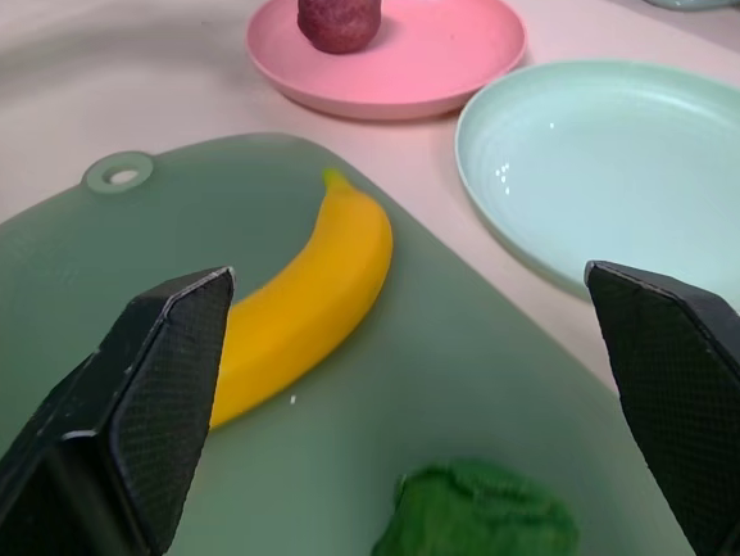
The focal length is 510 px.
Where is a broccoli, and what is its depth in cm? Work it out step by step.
Pixel: (476, 509)
Edge pixels: (394, 507), (567, 507)
Size in the image = 567 - 394 = 173 px
True size ≈ 4.3 cm
Distance from the camera = focal length × true size / size in the image = 510 × 4.3 / 173 = 12.7 cm
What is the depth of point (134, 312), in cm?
7.2
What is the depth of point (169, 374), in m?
0.069
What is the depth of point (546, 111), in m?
0.304
